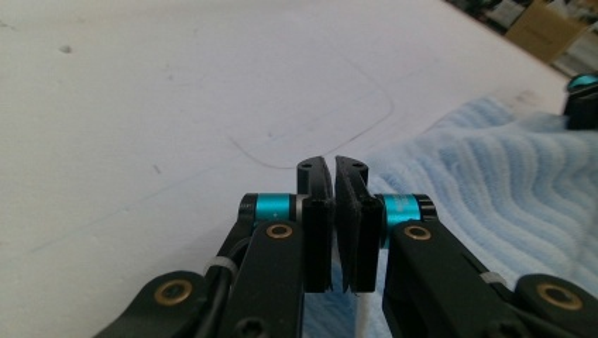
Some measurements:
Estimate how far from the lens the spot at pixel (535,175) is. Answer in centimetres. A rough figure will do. 19 cm.
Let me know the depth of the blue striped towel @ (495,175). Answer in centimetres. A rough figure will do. 19 cm.
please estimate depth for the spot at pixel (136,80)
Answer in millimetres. 175 mm.
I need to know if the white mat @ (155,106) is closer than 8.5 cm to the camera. No.
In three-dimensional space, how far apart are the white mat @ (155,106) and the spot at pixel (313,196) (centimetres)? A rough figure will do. 13 cm.
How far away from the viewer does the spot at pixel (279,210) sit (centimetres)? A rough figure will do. 8 cm.
